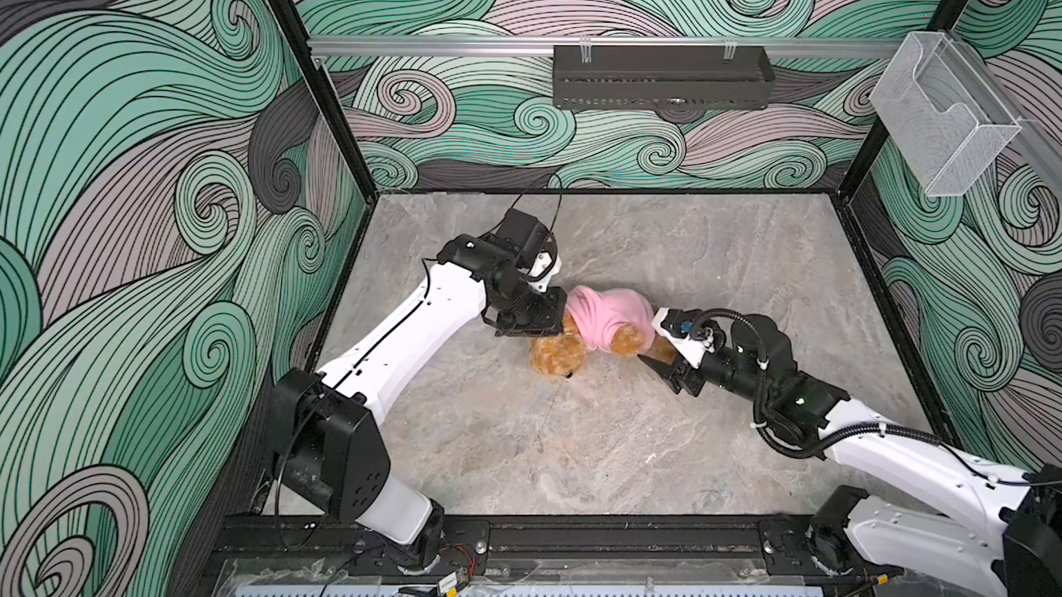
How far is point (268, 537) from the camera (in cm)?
75.7
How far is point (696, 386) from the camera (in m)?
0.73
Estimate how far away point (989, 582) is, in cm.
46.7
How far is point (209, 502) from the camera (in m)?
0.75
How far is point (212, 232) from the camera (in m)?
0.76
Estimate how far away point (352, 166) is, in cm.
118.1
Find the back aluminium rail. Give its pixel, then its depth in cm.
(315, 45), 96.3 cm
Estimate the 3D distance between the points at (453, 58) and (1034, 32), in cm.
98.2
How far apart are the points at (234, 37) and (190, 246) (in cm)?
34.5
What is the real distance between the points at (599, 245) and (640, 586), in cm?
63.5
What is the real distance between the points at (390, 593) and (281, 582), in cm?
16.2
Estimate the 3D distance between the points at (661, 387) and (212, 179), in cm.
80.4
